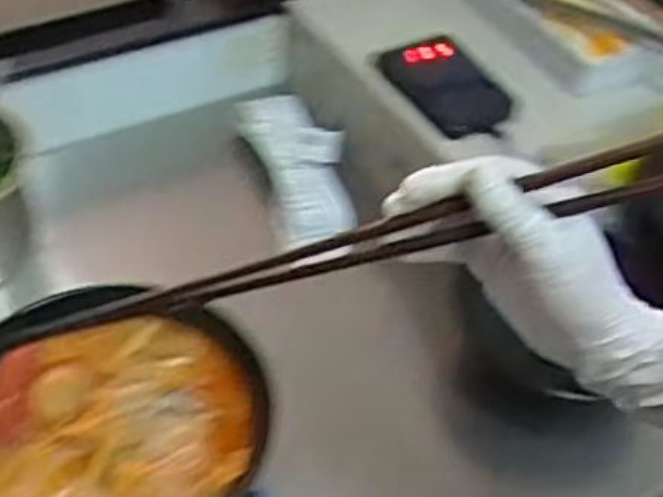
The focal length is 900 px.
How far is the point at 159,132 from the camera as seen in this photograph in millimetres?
954

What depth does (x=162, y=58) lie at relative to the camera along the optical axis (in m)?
0.895

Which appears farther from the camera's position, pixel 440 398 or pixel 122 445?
pixel 440 398

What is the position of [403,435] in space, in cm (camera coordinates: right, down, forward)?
(5.9, 15.3, 73.1)

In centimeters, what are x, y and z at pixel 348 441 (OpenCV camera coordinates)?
(1.4, 15.5, 72.1)

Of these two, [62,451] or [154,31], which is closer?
[62,451]

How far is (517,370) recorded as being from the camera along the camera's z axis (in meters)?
0.726

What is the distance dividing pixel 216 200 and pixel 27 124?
21.2 centimetres

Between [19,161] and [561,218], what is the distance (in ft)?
1.925

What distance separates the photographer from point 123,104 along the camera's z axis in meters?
0.936

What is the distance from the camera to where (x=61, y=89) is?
0.881 m

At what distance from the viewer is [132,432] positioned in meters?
0.631

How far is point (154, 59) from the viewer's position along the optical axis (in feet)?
2.946

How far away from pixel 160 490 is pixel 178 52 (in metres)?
0.468

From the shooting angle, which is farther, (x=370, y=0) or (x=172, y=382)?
(x=370, y=0)

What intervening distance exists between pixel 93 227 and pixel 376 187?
0.914 ft

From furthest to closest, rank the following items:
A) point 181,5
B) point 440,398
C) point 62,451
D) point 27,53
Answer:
point 181,5 > point 27,53 > point 440,398 > point 62,451

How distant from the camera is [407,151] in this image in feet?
2.997

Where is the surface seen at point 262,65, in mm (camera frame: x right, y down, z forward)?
(-73, -194, 957)

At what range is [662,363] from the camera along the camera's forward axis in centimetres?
44.2

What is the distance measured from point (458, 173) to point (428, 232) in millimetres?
34

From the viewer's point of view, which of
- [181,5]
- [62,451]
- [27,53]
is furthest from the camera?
[181,5]

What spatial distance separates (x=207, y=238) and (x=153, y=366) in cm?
22.4
